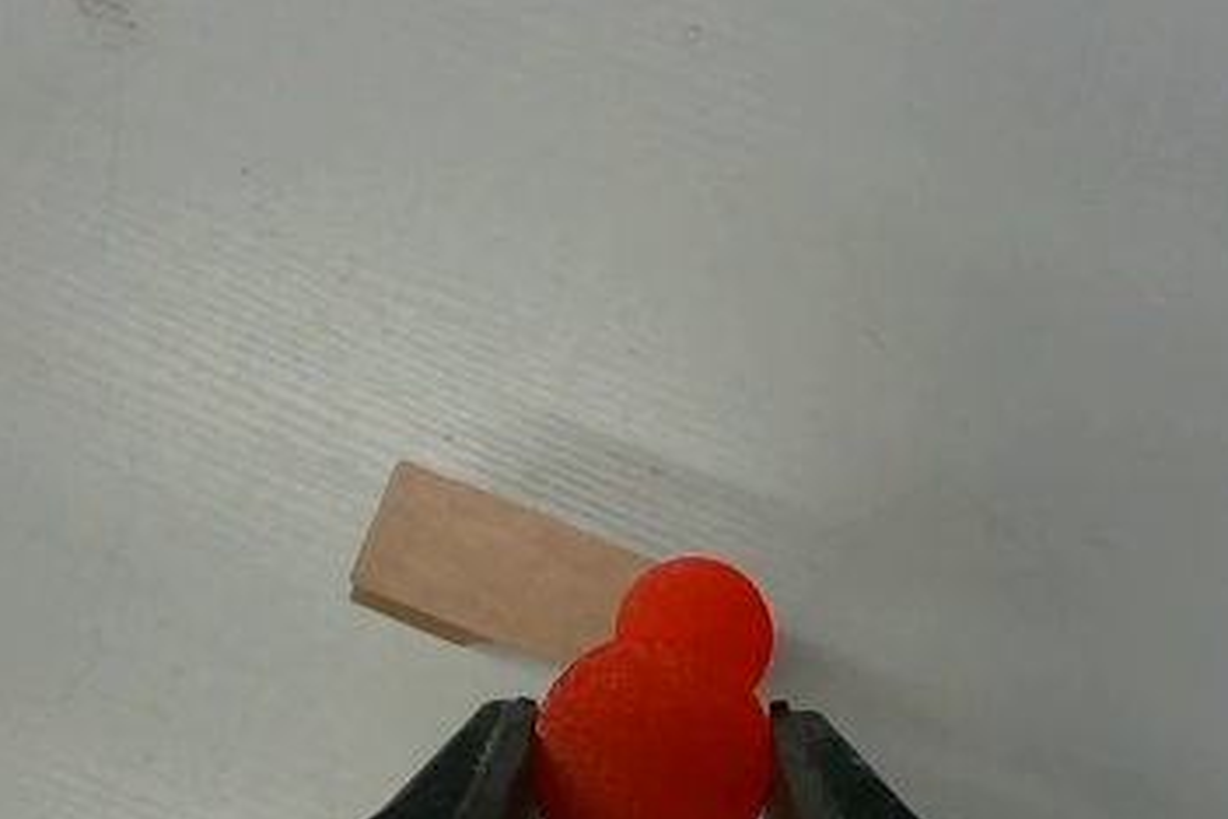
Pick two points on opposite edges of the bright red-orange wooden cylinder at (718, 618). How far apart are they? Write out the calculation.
Physical span ~ 2.3 cm
Edges: (631, 586), (772, 639)
Apparent span = sqrt((772 - 631)**2 + (639 - 586)**2) = 151 px
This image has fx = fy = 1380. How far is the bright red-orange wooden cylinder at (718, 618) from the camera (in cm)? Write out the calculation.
Depth = focal length * physical span / apparent span = 1380 * 2.3 / 151 = 21.0 cm
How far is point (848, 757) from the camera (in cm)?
12.4
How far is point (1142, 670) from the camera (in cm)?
31.5
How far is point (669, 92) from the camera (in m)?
0.323
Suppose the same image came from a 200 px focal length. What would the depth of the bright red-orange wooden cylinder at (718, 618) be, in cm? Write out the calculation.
Depth = focal length * physical span / apparent span = 200 * 2.3 / 151 = 3.0 cm
